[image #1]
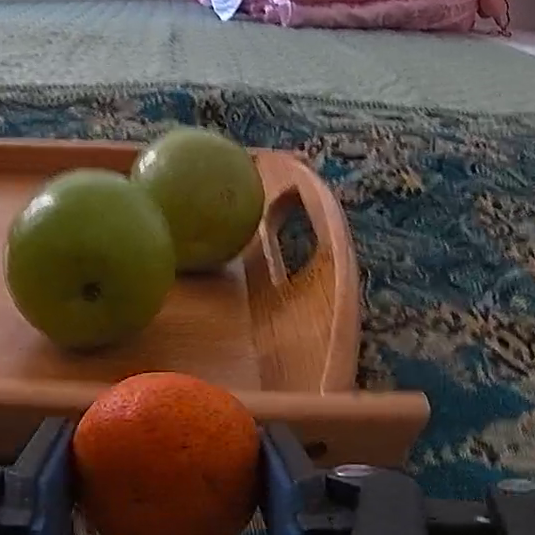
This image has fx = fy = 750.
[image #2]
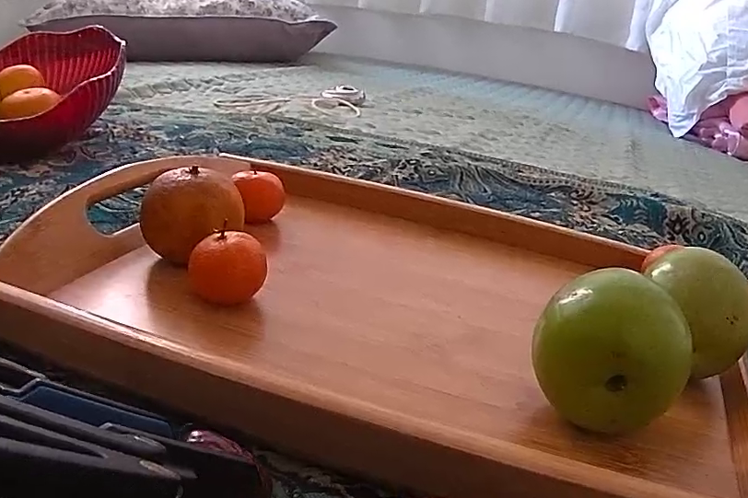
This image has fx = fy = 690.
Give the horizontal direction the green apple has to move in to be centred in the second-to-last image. right
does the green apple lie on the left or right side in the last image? right
